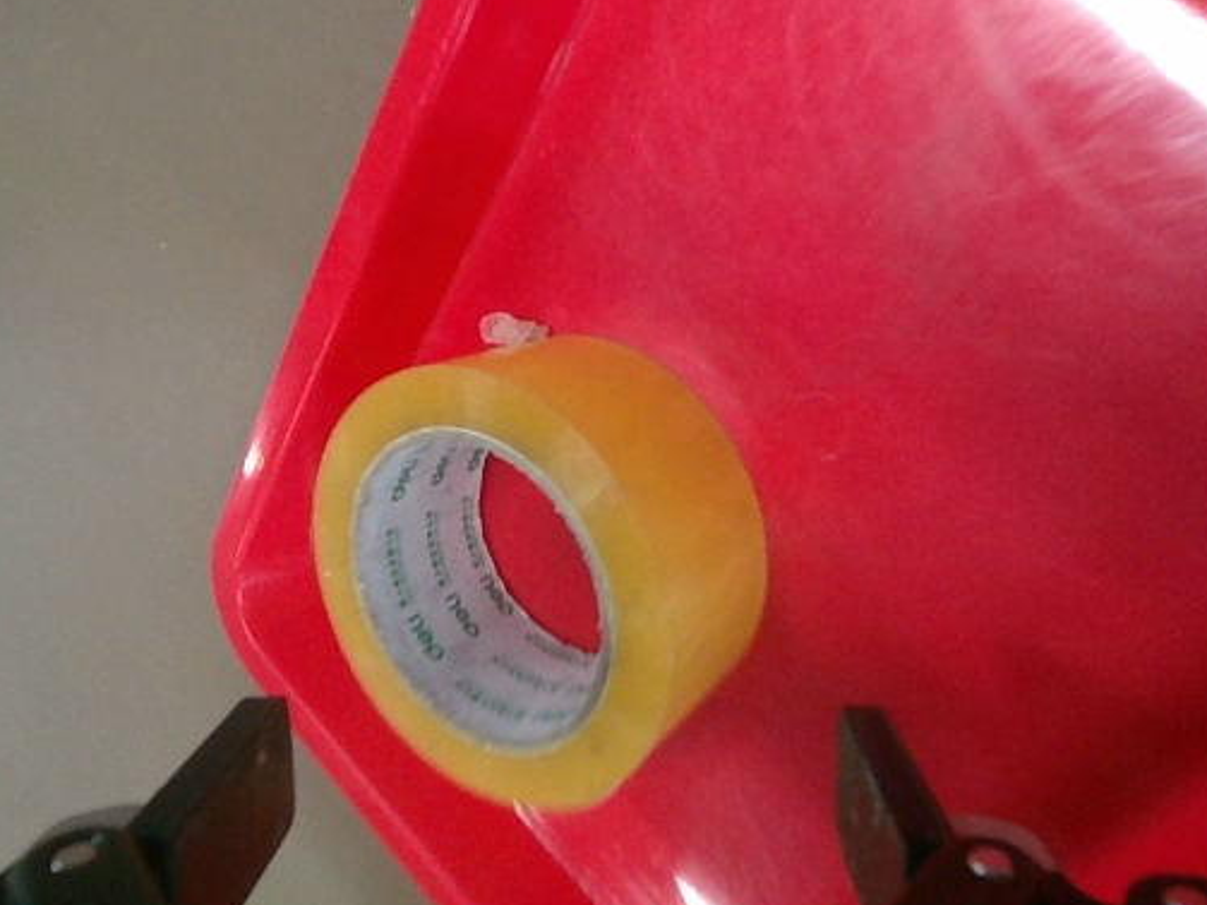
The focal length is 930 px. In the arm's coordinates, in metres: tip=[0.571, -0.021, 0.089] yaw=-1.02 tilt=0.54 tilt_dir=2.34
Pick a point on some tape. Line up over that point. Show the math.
Tape: pixel (545, 565)
Spot straight below the gripper: (700, 610)
Gap right in the image ≈ -0.068 m
Gap up in the image ≈ -0.018 m, after correcting for the viewing angle (in raw pixels, the point is above the landing spot)
Image right, in the arm's axes = (cos(yaw), sin(yaw)) = (cos(-1.02), sin(-1.02)) = (0.523, -0.852)
Image up, in the arm's axes = (-sin(yaw), cos(yaw)) = (0.852, 0.523)
Move = gap right · image right + gap up · image up = -0.068 · (0.523, -0.852) + (-0.018) · (0.852, 0.523) = (-0.051, 0.049) m
New position = tip + move = (0.571, -0.021) + (-0.051, 0.049) = (0.520, 0.028) m
Distance to move = √((-0.051)² + 0.049²) = 0.071 m
Already lined up (within 0.02 m)? 0.071 ≥ 0.02, so no
